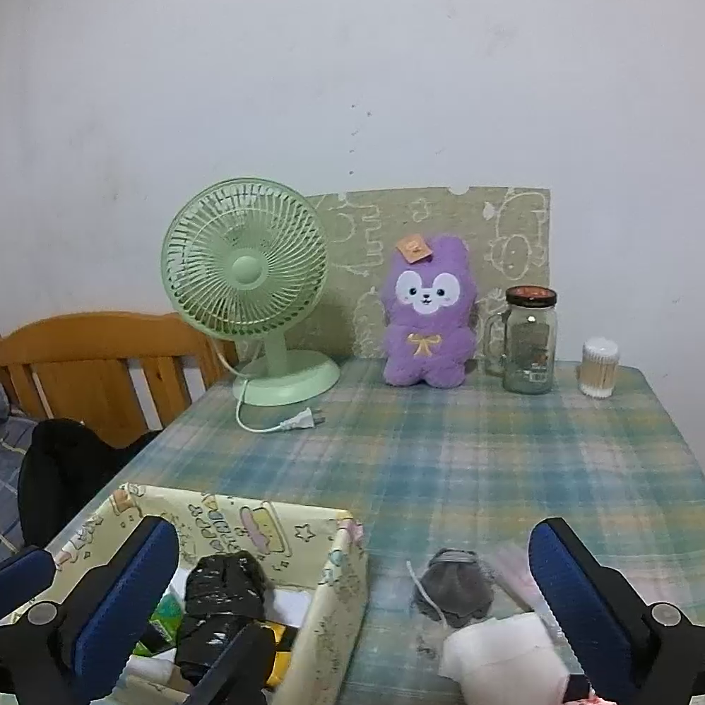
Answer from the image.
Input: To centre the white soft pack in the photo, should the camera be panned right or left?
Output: right
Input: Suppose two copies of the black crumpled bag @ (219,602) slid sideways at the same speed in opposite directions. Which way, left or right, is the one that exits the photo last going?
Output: right
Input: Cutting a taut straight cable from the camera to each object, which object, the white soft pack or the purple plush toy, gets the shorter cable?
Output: the white soft pack
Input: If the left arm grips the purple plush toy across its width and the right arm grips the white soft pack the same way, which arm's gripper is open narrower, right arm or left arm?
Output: right arm
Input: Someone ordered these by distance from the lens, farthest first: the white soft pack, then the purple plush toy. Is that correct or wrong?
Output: wrong
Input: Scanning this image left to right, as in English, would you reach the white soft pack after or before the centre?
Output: after
